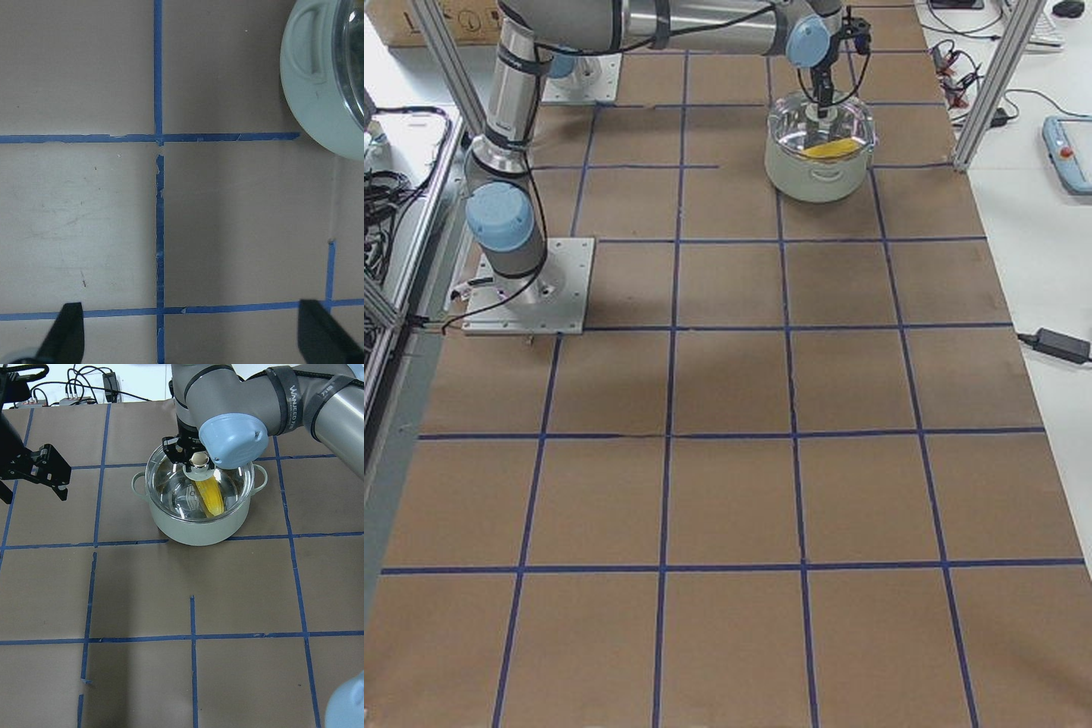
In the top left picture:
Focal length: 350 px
left or right from the gripper to the pot at (313,76):
right
EE-frame vertical error the pot at (313,76):
5.4 inches up
the pot at (313,76) along-axis offset from the jaw tips:
7.3 inches
